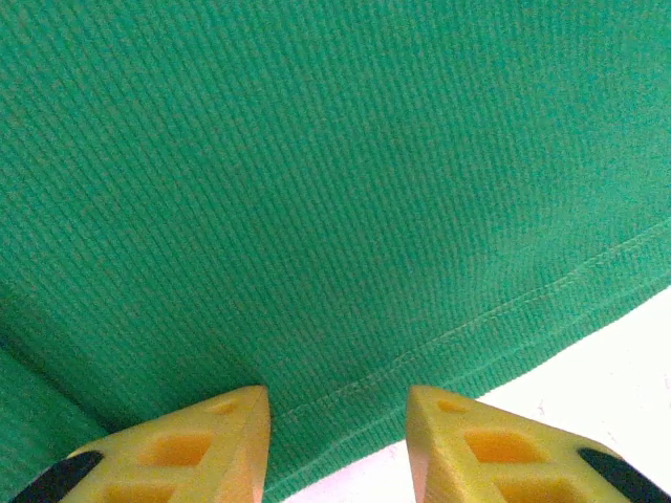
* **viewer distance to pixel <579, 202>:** 10 cm
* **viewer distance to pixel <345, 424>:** 10 cm
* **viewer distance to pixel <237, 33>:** 6 cm
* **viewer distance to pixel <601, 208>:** 10 cm
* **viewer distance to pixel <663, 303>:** 12 cm
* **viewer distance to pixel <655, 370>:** 14 cm
